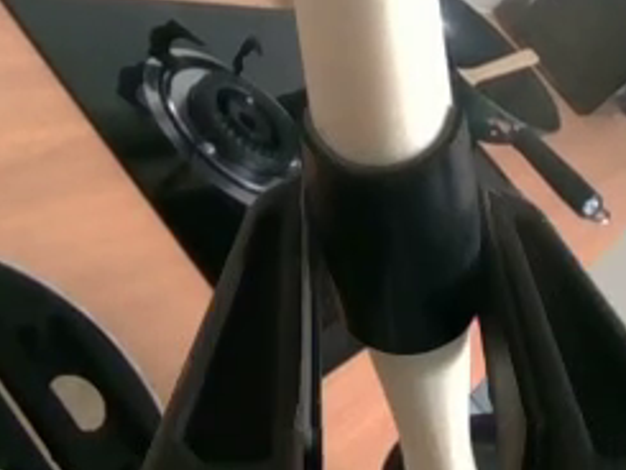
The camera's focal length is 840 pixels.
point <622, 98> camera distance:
178.3 centimeters
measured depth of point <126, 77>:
73.0 centimeters
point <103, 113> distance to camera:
68.6 centimeters
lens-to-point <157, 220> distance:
65.4 centimeters
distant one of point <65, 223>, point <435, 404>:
point <65, 223>
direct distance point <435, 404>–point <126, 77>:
65.5 centimeters
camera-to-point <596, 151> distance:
152.8 centimeters
